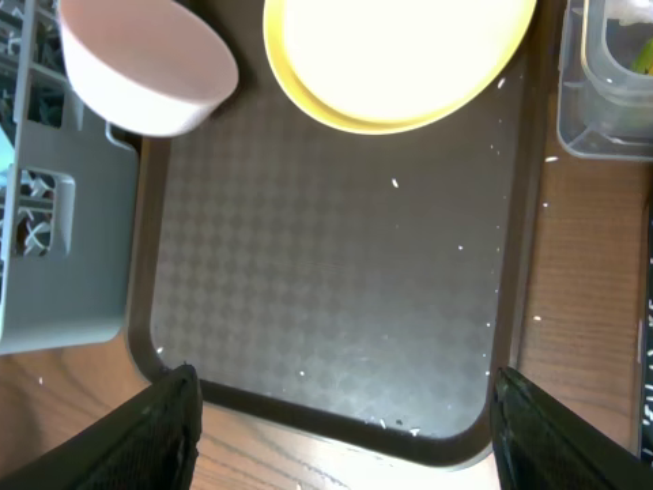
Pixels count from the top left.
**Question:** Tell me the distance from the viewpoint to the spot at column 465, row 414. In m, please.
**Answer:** Roughly 0.280 metres.

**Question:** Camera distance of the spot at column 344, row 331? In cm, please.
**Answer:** 31.3 centimetres.

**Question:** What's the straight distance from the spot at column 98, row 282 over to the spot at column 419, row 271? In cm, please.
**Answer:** Somewhere around 25.9 centimetres.

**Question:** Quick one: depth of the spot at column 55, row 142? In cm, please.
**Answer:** Roughly 32.5 centimetres from the viewpoint.

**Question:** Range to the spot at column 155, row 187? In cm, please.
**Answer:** I'd say 37.9 centimetres.

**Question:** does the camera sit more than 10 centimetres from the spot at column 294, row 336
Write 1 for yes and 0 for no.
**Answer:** 1

